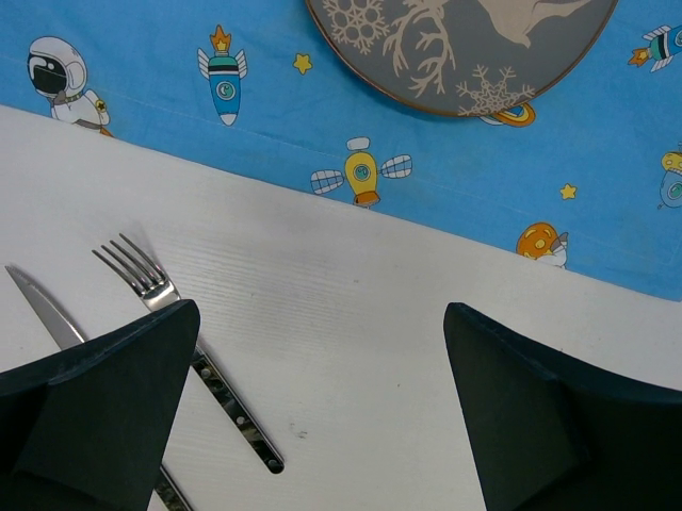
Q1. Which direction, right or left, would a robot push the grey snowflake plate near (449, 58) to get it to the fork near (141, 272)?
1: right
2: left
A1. 2

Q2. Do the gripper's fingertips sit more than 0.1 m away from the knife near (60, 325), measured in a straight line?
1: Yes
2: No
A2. 1

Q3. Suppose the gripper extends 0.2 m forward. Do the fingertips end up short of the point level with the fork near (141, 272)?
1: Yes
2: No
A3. 2

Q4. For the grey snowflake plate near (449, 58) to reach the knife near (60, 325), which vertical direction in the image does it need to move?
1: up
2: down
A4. 2

